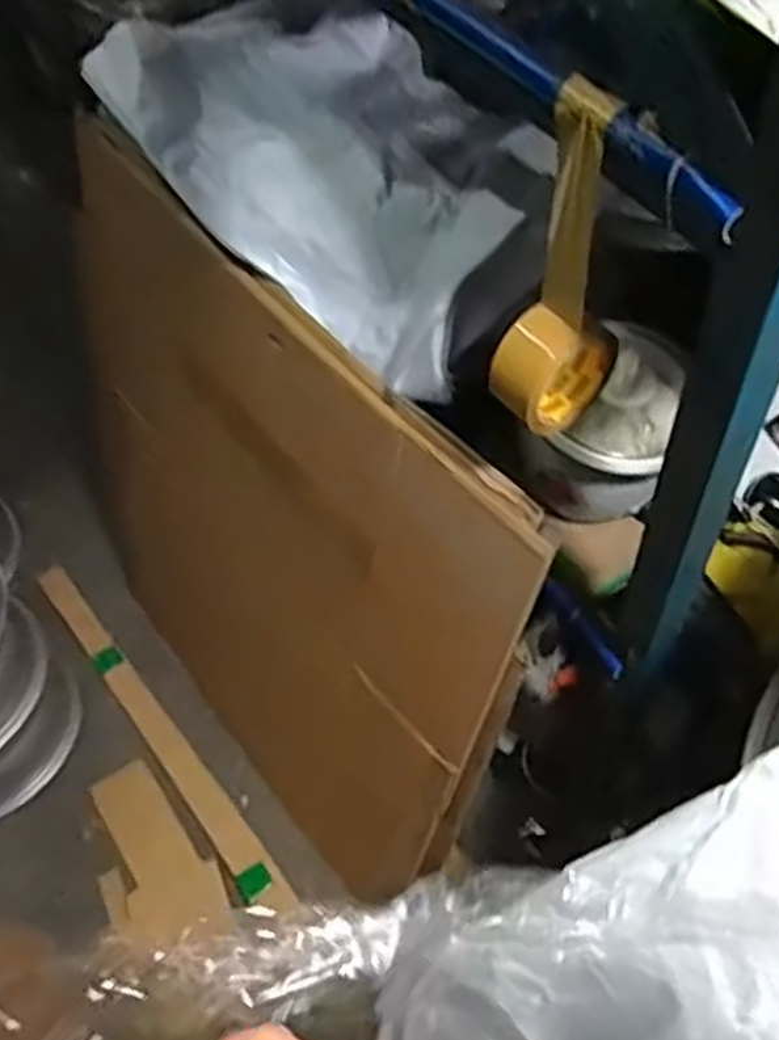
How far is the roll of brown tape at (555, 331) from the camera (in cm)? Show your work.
Opposite edges: (615, 98), (532, 433)
Real size ≈ 26.1 cm
Size in pixels = √((615 − 532)² + (433 − 98)²) = 345 px
Focal length ≈ 910 px
Distance from the camera = focal length × real size / size in pixels = 910 × 26.1 / 345 = 68.8 cm
